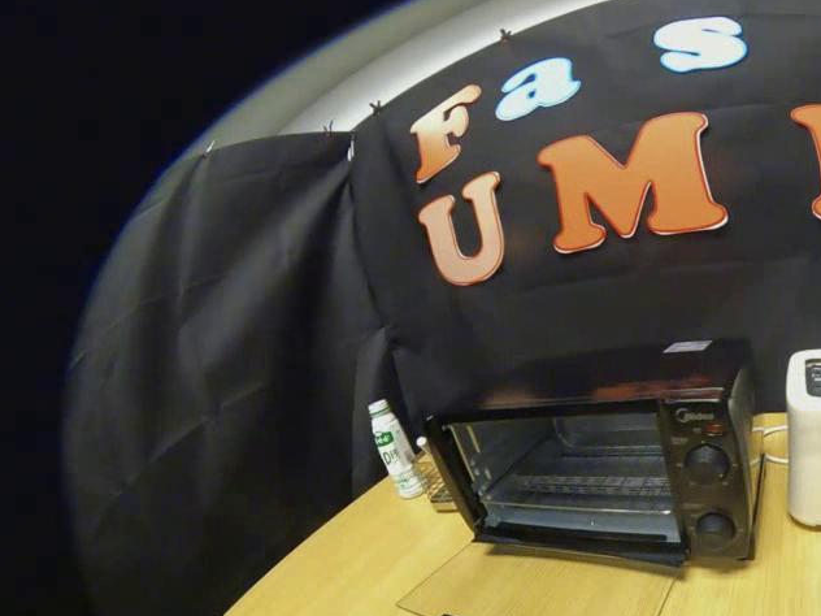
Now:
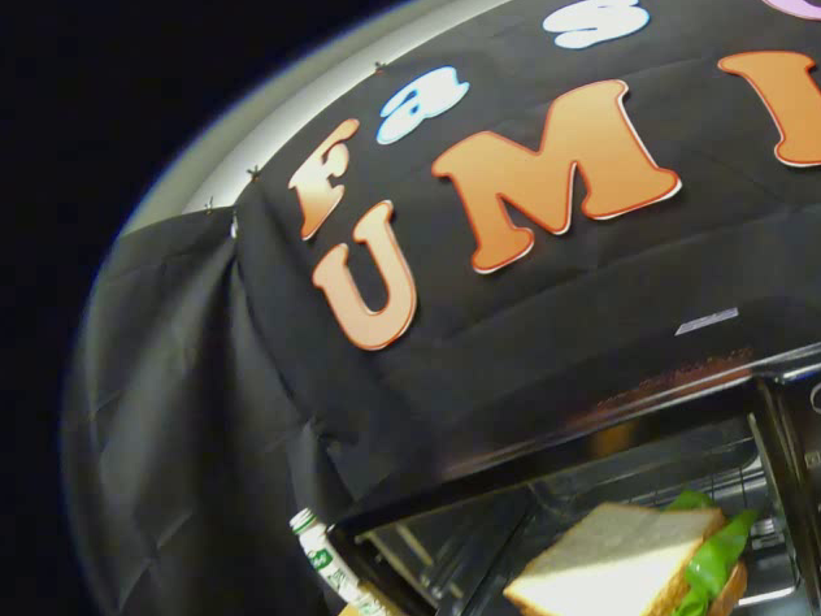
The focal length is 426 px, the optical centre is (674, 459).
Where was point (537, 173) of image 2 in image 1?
[619, 184]
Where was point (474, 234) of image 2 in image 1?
[560, 219]
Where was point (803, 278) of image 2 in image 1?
[801, 317]
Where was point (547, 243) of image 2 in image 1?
[614, 242]
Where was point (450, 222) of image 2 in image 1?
[543, 204]
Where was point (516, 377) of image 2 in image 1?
[564, 339]
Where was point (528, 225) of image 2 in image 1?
[602, 224]
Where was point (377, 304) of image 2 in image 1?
[469, 251]
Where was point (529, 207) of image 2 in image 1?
[607, 210]
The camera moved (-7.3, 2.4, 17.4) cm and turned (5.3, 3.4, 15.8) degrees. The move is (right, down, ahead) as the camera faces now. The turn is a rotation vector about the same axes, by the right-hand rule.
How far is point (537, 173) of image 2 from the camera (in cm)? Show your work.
In image 1: (619, 184)
Lens distortion: too large to triangulate
Estimated depth ≈ 46.4 cm
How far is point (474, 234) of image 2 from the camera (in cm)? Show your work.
In image 1: (560, 219)
Lens distortion: too large to triangulate
Estimated depth ≈ 51.9 cm
